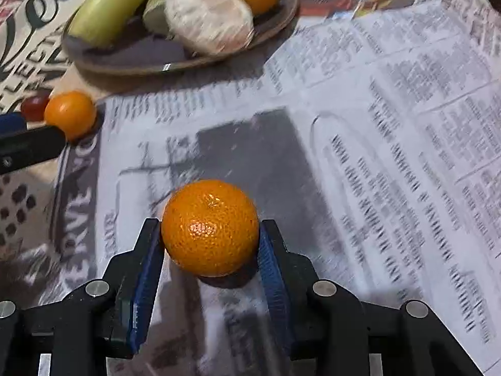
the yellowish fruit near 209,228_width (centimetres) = 3
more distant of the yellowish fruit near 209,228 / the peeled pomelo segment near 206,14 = peeled pomelo segment
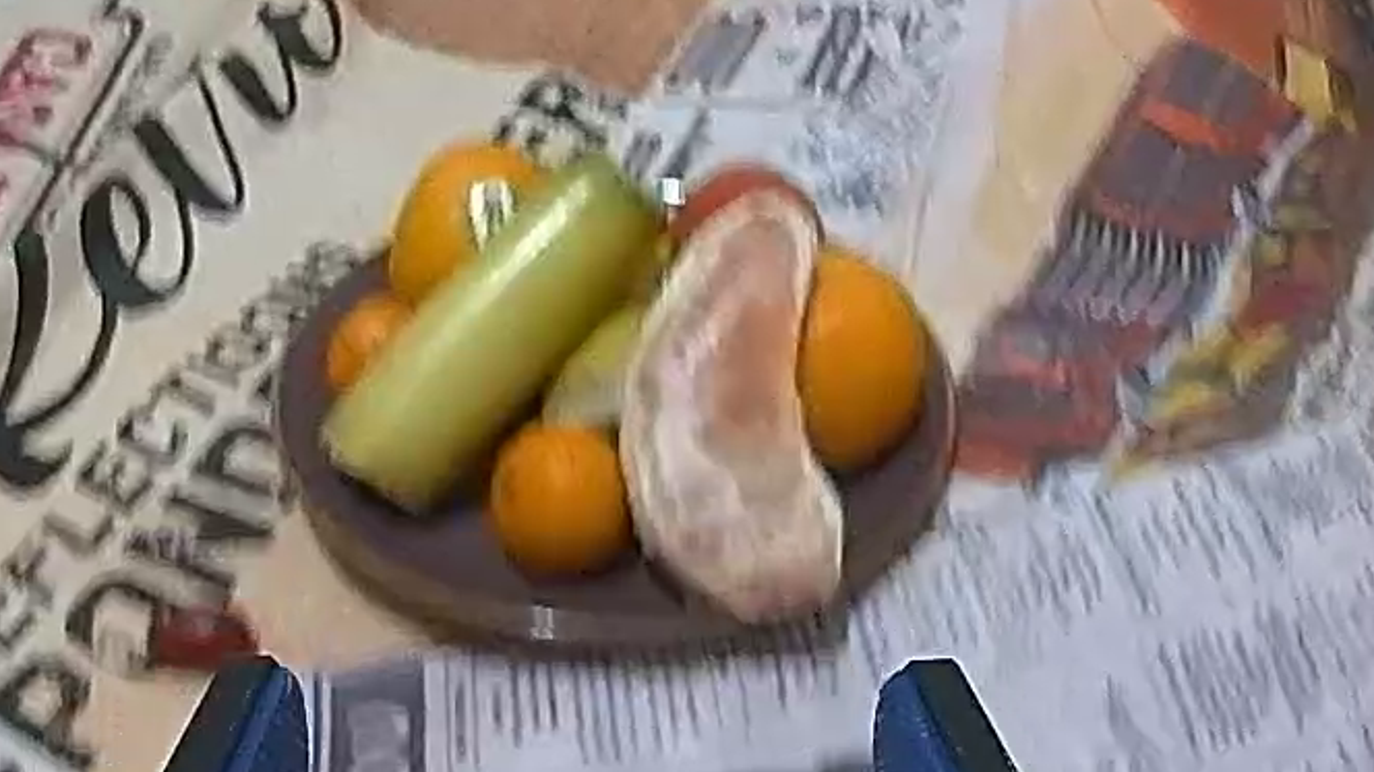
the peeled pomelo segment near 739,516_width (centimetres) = 4
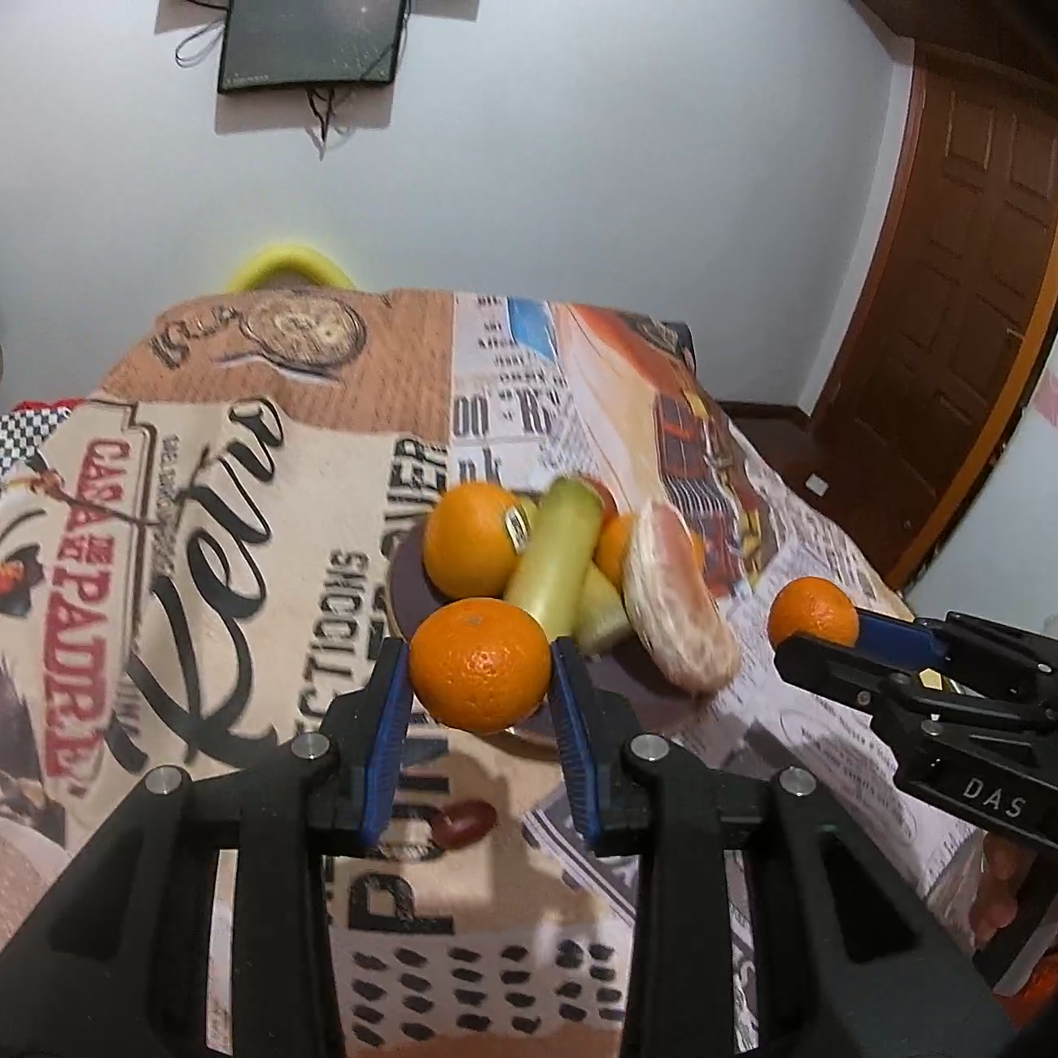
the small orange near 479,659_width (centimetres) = 3
